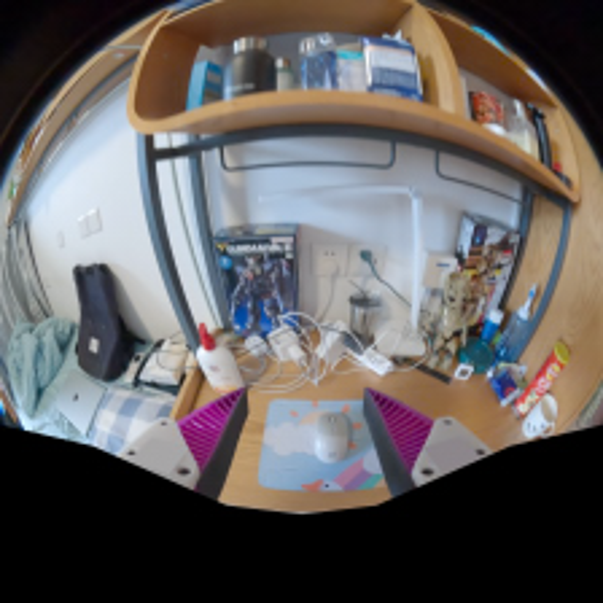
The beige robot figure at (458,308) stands 220 mm high.
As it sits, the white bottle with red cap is 156 mm tall.
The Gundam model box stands 304 mm high.
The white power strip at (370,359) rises 45 mm from the work surface.
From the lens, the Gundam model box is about 516 mm away.
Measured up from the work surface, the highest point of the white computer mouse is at 41 mm.
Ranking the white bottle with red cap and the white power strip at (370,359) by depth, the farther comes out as the white power strip.
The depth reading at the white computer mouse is 391 mm.
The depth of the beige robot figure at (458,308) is 493 mm.
